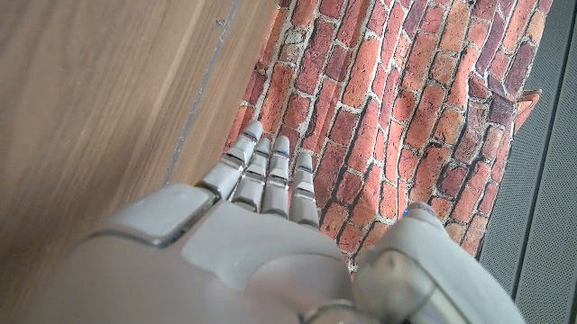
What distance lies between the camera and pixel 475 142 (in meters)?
0.583

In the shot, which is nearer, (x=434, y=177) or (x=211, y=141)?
(x=211, y=141)

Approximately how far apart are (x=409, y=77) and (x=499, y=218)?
1073 mm

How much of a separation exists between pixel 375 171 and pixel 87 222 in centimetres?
56.9

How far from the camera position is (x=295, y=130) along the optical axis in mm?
555

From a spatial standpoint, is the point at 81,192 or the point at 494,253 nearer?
the point at 81,192

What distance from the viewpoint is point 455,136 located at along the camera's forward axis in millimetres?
591

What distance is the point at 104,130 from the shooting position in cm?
14.4

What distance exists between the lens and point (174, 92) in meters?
0.215

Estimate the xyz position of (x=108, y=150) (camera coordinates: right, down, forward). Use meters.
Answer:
(-0.142, -0.013, 0.155)

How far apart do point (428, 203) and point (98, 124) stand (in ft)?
2.504

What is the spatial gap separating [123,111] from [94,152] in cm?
3.5

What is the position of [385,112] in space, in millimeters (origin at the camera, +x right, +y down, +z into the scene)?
(280, -158, 600)

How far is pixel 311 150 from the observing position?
558 mm

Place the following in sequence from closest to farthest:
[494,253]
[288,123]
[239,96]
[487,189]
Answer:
[239,96] → [288,123] → [487,189] → [494,253]

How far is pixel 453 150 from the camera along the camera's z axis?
0.596 m

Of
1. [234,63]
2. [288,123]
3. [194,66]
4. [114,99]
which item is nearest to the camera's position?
[114,99]

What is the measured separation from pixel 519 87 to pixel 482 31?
217 mm

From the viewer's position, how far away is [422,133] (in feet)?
2.031

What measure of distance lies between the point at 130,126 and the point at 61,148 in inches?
2.11

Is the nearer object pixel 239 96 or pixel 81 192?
pixel 81 192

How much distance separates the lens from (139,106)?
0.170 m

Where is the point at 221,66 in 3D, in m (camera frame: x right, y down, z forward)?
(-0.113, -0.152, 0.321)
